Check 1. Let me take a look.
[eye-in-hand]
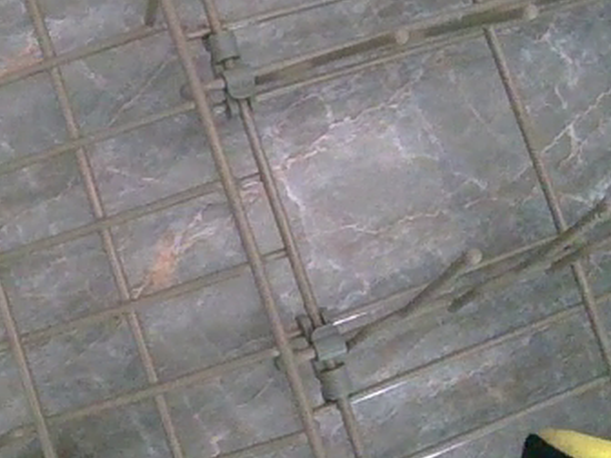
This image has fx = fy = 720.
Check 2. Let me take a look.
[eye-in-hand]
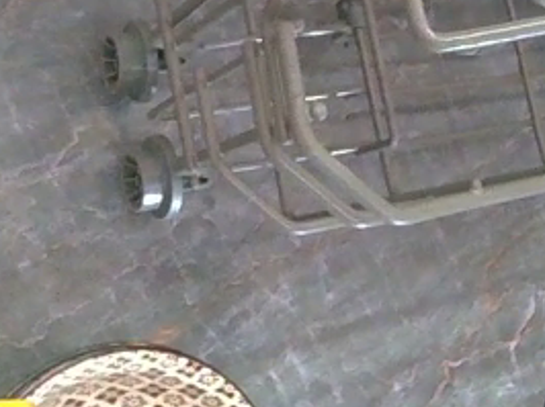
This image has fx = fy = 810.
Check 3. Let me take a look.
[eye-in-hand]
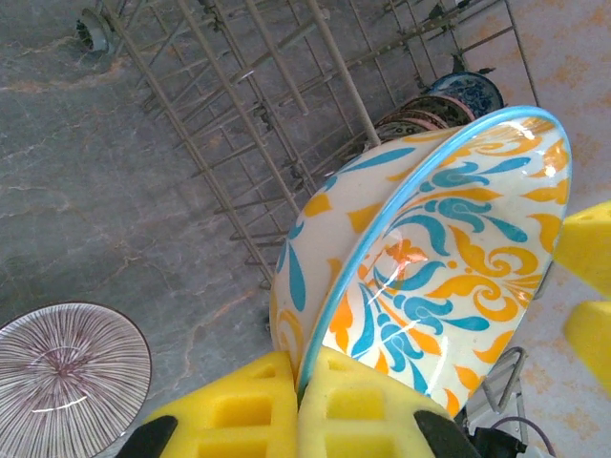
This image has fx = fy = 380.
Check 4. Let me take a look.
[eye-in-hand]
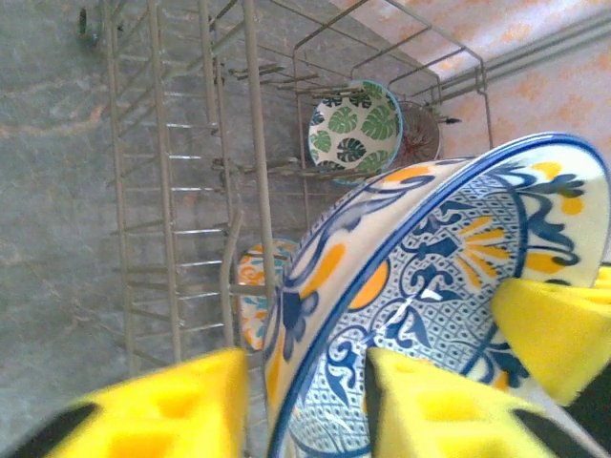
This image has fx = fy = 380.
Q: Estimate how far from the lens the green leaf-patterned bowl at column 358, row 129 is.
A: 485 millimeters
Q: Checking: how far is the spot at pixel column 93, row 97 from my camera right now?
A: 339 millimeters
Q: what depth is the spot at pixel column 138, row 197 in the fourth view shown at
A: 357 millimeters
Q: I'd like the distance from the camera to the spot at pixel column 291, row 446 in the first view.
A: 292 millimeters
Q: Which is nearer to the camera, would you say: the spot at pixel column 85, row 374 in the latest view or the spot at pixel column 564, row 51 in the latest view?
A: the spot at pixel column 85, row 374 in the latest view
